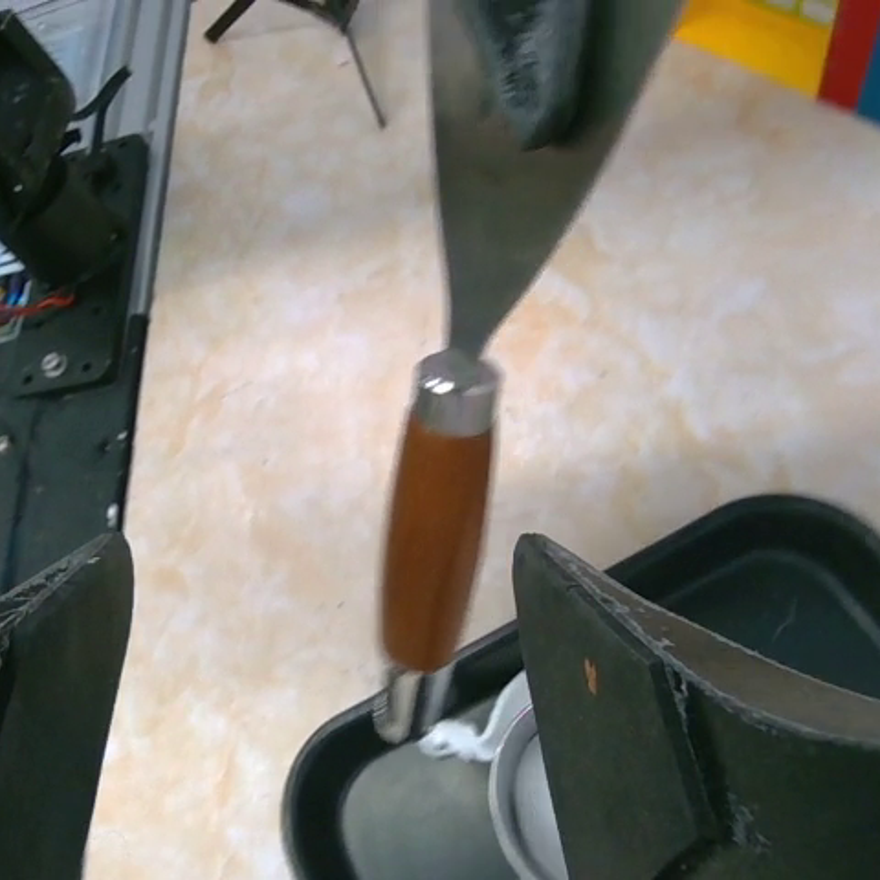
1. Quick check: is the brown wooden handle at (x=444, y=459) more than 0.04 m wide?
No
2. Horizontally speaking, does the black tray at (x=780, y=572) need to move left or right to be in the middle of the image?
left
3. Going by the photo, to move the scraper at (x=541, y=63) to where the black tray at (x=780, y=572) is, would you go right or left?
right
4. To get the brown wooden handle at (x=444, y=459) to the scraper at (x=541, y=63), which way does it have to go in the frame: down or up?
up
